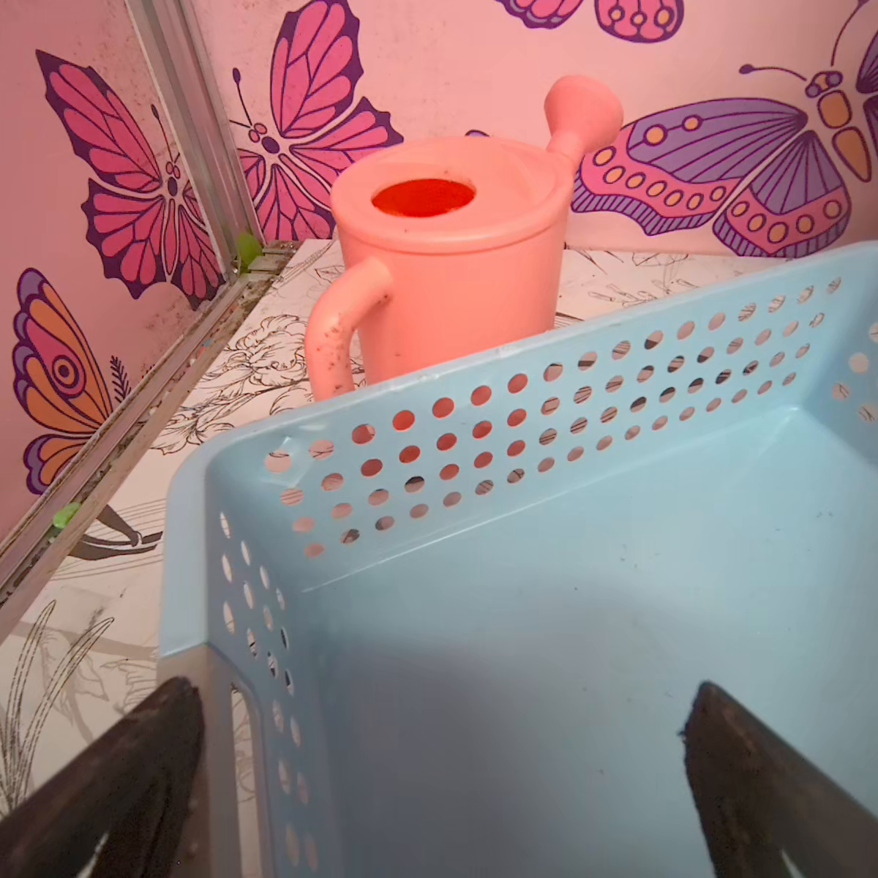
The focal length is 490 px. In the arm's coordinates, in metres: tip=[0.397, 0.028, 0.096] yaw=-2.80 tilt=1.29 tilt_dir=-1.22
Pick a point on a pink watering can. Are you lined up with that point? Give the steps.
Pink watering can: at (407, 294)
Spot straight below the gripper: (456, 817)
Error right in the image ≈ -0.013 m
Error up in the image ≈ 0.129 m
Image right, in the arm's axes = (cos(yaw), sin(yaw)) = (cos(-2.80), sin(-2.80)) = (-0.942, -0.335)
Image up, in the arm's axes = (-sin(yaw), cos(yaw)) = (0.335, -0.942)
Move = error right * image right + error up * image up = -0.013 * (-0.942, -0.335) + 0.129 * (0.335, -0.942) = (0.055, -0.117) m
Target = tip + move = (0.397, 0.028) + (0.055, -0.117) = (0.452, -0.089) m
Distance to move = sqrt(0.055^2 + (-0.117)^2) = 0.129 m
Lined up (within 0.02 m)? 0.129 >= 0.02, so no
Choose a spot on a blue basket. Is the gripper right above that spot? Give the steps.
Blue basket: at (724, 486)
Spot straight below the gripper: (456, 817)
Error right in the image ≈ 0.130 m
Error up in the image ≈ 0.117 m
Image right, in the arm's axes = (cos(yaw), sin(yaw)) = (cos(-2.80), sin(-2.80)) = (-0.942, -0.335)
Image up, in the arm's axes = (-sin(yaw), cos(yaw)) = (0.335, -0.942)
Move = error right * image right + error up * image up = 0.130 * (-0.942, -0.335) + 0.117 * (0.335, -0.942) = (-0.083, -0.154) m
Target = tip + move = (0.397, 0.028) + (-0.083, -0.154) = (0.314, -0.126) m
Distance to move = sqrt((-0.083)^2 + (-0.154)^2) = 0.175 m
Lined up (within 0.02 m)? 0.175 >= 0.02, so no
